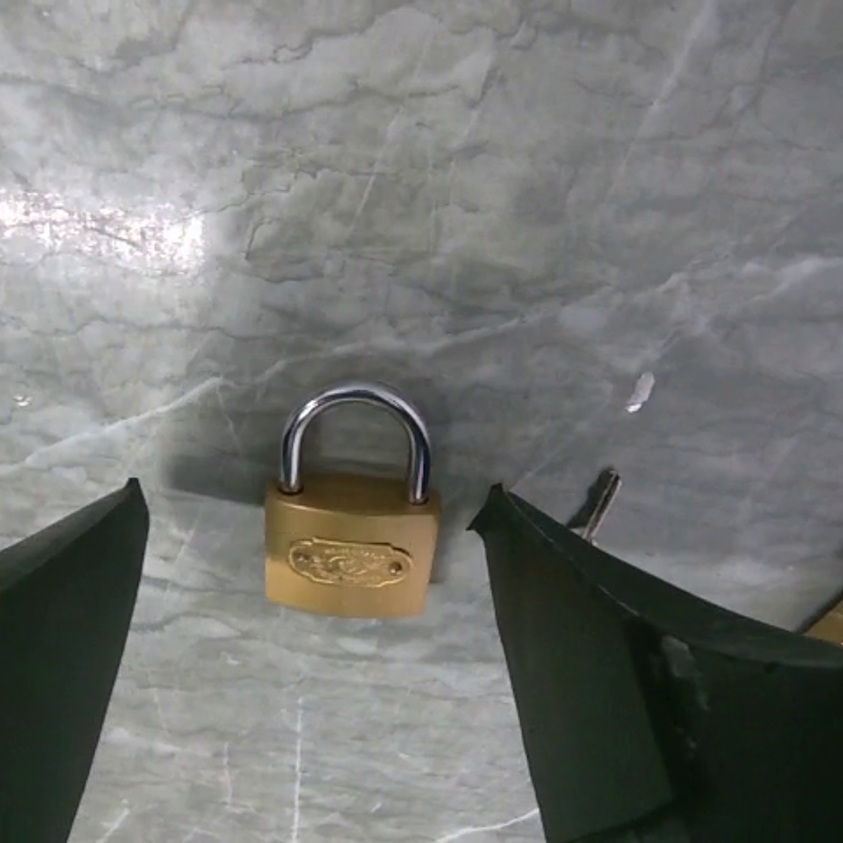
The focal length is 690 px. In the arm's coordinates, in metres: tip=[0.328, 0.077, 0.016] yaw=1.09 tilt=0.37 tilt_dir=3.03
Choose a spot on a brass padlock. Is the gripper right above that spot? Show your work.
Brass padlock: pixel (350, 536)
Where the gripper would land: (313, 503)
Error right in the picture ≈ 0.009 m
Error up in the picture ≈ -0.003 m
Picture right, in the arm's axes = (cos(yaw), sin(yaw)) = (cos(1.09), sin(1.09)) = (0.462, 0.887)
Picture up, in the arm's axes = (-sin(yaw), cos(yaw)) = (-0.887, 0.462)
Move = error right * picture right + error up * picture up = 0.009 * (0.462, 0.887) + (-0.003) * (-0.887, 0.462) = (0.007, 0.007) m
Goal = tip + move = (0.328, 0.077) + (0.007, 0.007) = (0.335, 0.084) m
Length of the move = sqrt(0.007^2 + 0.007^2) = 0.010 m
Lined up (within 0.02 m)? 0.010 < 0.02, so yes
